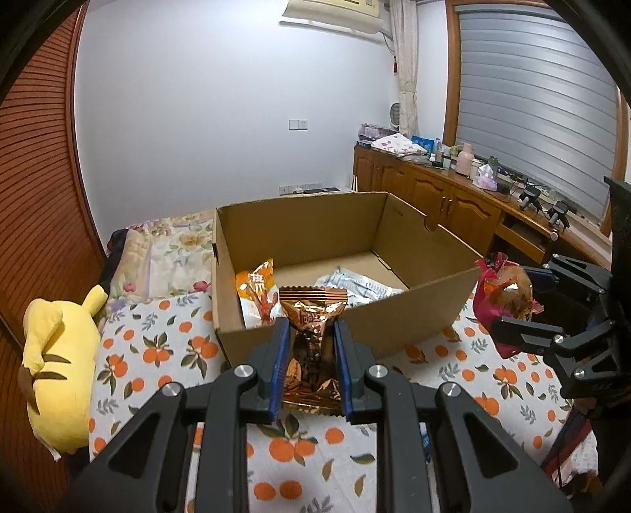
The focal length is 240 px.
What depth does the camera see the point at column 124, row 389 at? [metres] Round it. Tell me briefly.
0.2 m, roughly.
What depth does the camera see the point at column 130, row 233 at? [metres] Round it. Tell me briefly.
0.8 m, roughly.
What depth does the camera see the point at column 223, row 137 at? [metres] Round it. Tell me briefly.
1.6 m, roughly.
